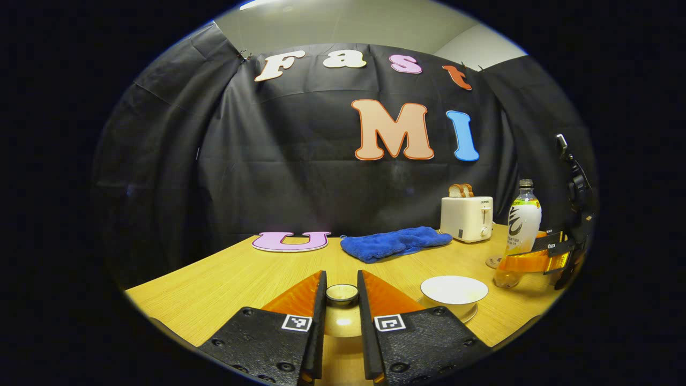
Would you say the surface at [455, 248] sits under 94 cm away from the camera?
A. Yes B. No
A
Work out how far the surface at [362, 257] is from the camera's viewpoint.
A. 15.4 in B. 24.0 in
A
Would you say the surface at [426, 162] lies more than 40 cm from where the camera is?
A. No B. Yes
B
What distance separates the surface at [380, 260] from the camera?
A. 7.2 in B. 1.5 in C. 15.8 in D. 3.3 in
C
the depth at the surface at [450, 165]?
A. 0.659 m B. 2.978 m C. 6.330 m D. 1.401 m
A
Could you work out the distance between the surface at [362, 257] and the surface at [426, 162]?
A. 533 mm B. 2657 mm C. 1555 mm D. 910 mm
A
